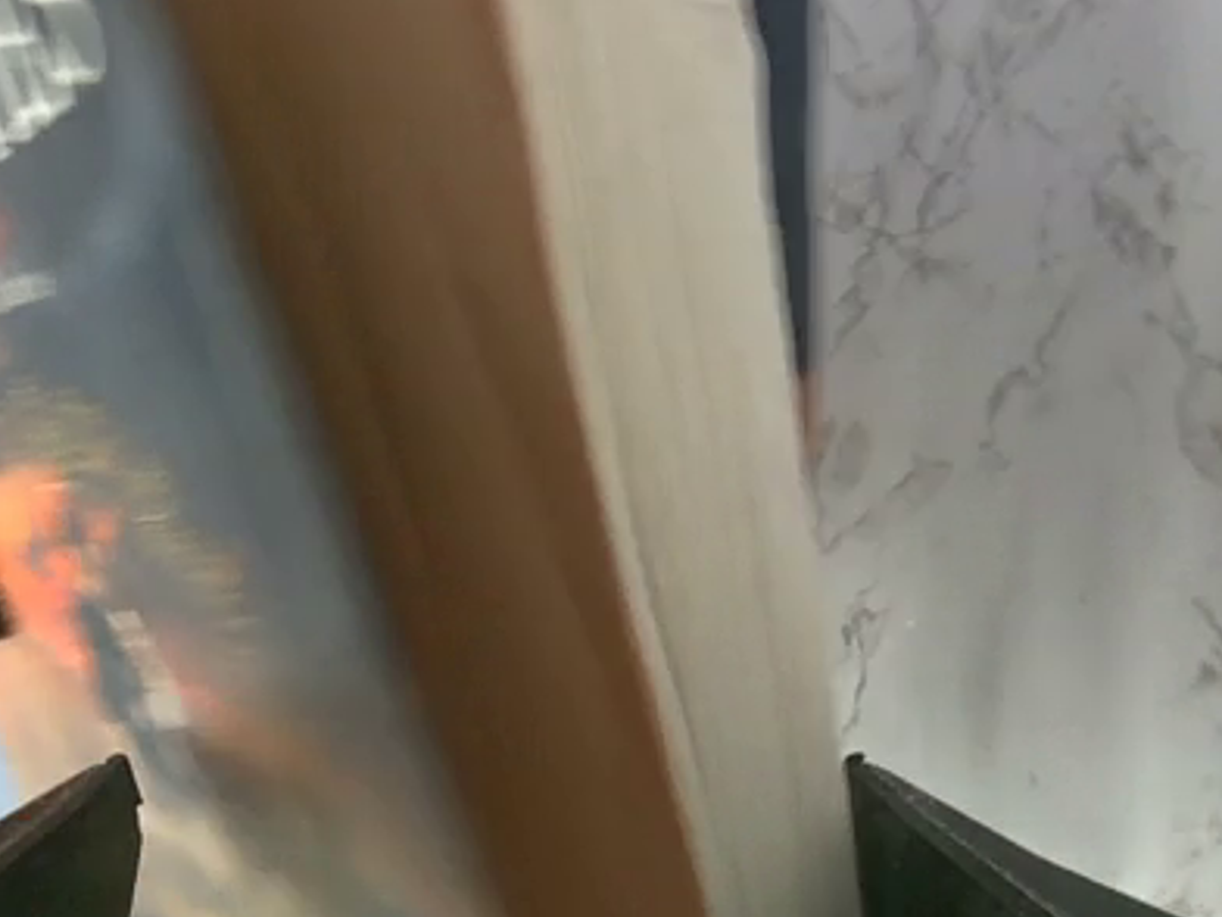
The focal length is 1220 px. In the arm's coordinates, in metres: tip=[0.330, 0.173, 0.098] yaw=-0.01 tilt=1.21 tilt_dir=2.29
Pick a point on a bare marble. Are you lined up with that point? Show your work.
Bare marble: at (1161, 129)
Going straight down, the gripper lands at: (966, 728)
Gap right in the picture ~ 0.031 m
Gap up in the picture ~ 0.083 m
Picture right, in the arm's axes = (cos(yaw), sin(yaw)) = (cos(-0.01), sin(-0.01)) = (1.000, -0.010)
Picture up, in the arm's axes = (-sin(yaw), cos(yaw)) = (0.010, 1.000)
Move = gap right * picture right + gap up * picture up = 0.031 * (1.000, -0.010) + 0.083 * (0.010, 1.000) = (0.032, 0.083) m
New position = tip + move = (0.330, 0.173) + (0.032, 0.083) = (0.362, 0.256) m
Length of the move = sqrt(0.032**2 + 0.083**2) = 0.089 m
Lined up (within 0.02 m)? 0.089 >= 0.02, so no
